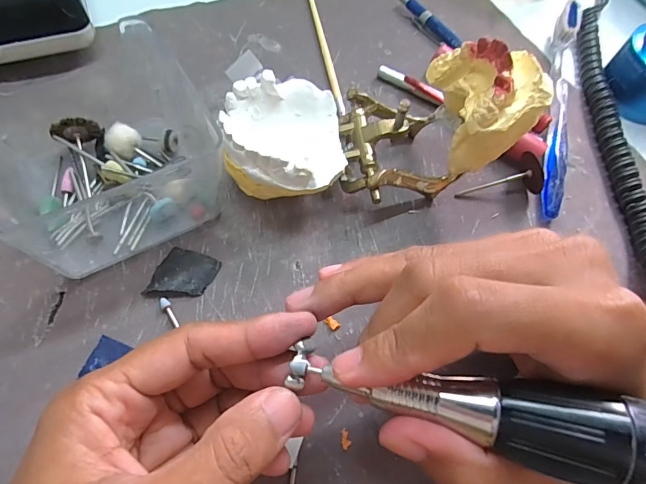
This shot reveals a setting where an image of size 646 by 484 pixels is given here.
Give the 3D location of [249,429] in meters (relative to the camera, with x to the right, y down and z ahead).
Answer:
(-0.022, 0.057, 0.123)

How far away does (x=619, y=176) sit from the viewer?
26.5 centimetres

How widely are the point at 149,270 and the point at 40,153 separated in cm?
9.7

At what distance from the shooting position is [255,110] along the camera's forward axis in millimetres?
218

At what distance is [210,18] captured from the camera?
299 mm

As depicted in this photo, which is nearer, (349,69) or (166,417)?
(166,417)

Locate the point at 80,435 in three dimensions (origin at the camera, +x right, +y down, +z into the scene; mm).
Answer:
(-74, 59, 121)

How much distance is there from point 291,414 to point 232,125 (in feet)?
0.449

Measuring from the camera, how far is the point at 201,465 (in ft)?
0.367

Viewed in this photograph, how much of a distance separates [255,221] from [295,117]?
6.1 cm

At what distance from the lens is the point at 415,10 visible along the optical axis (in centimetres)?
32.0

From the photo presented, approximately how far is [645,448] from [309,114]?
196 millimetres

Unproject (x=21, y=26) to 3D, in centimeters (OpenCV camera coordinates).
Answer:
(-17.1, -12.2, 23.1)

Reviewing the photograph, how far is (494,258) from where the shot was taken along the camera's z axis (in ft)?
0.434

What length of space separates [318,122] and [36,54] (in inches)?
7.04

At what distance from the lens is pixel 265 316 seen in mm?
142

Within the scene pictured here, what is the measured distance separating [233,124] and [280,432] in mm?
143

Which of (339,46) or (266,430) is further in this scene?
(339,46)

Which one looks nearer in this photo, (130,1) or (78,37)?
(78,37)

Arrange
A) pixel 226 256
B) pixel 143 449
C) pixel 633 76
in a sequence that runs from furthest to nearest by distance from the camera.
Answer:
pixel 633 76 > pixel 226 256 > pixel 143 449

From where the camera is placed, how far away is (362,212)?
9.45 inches

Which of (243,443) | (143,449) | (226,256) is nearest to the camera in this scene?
(243,443)

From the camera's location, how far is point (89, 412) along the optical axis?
4.92 inches
